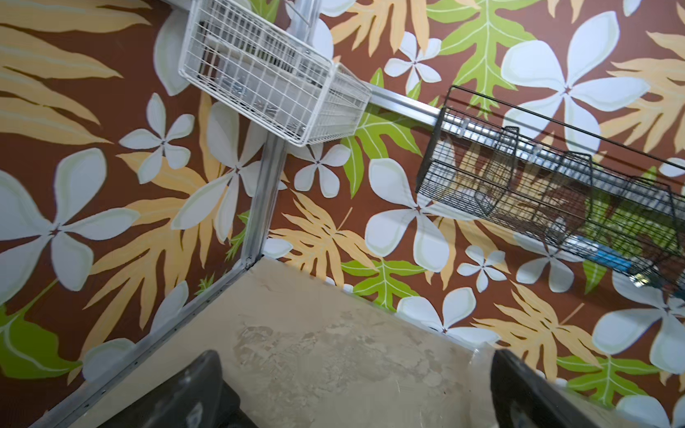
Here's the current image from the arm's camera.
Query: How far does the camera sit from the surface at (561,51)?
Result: 42.6 centimeters
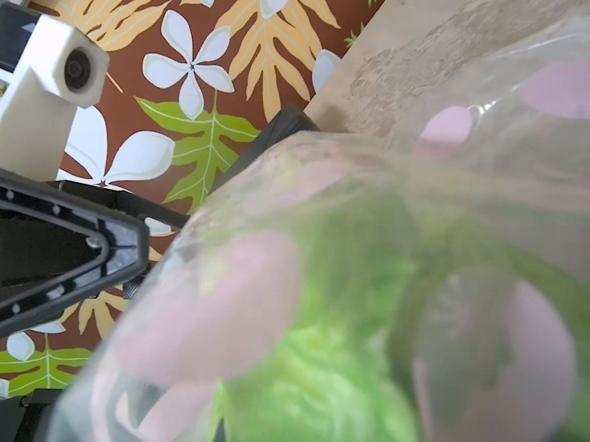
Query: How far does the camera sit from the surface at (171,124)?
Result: 56.4 centimeters
